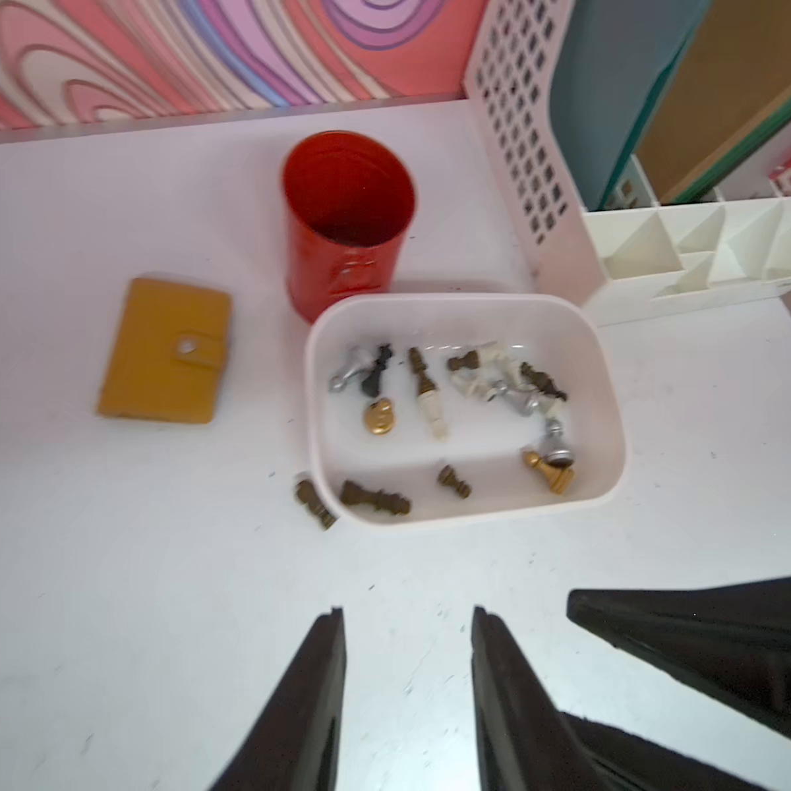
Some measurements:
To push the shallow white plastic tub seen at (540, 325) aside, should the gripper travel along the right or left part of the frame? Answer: right
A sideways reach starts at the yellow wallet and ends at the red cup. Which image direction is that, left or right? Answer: right
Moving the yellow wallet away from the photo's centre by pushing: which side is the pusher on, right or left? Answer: right
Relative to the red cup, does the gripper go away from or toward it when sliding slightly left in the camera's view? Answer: toward
